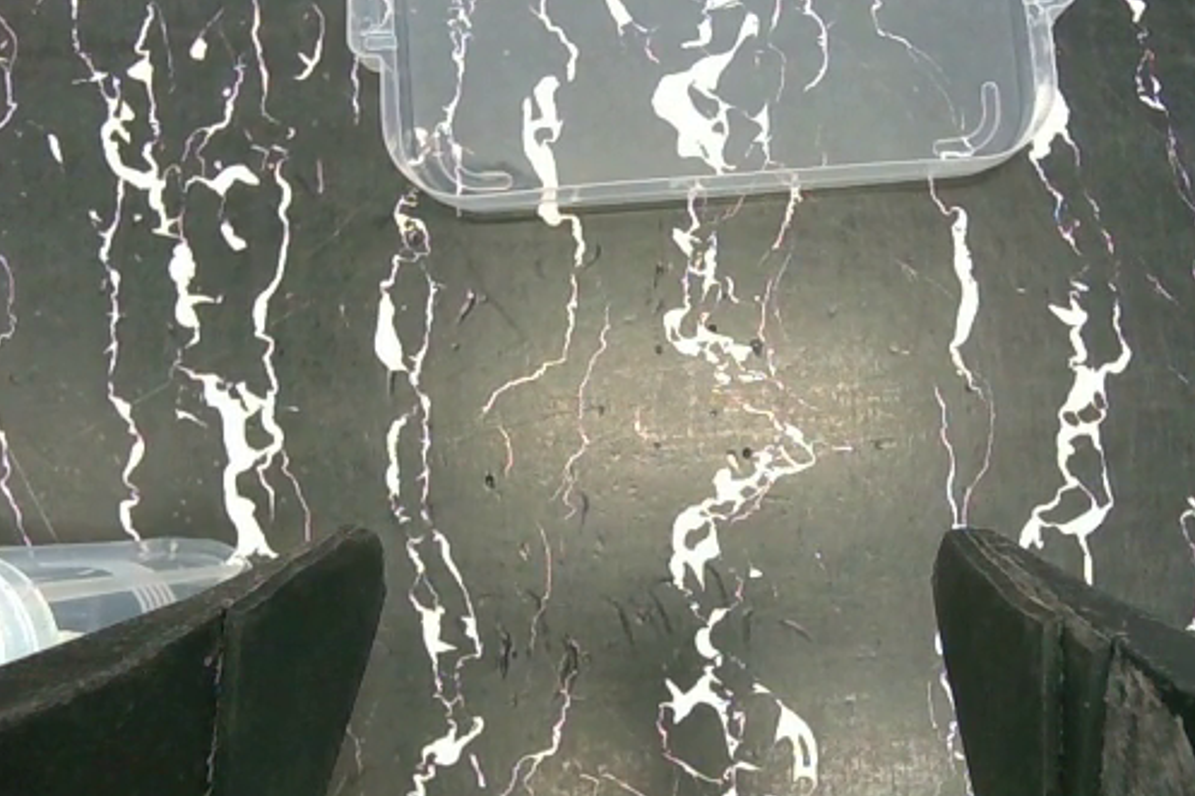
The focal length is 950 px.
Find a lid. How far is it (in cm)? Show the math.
Pixel: (628, 25)
Edges: (349, 31), (1049, 31)
Apparent size = 1049 - 349 = 700 px
Real size ≈ 24.6 cm
Depth = focal length × real size / apparent size = 950 × 24.6 / 700 = 33.4 cm
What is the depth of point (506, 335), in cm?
32.3
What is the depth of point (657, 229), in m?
0.327
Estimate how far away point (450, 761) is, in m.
0.313
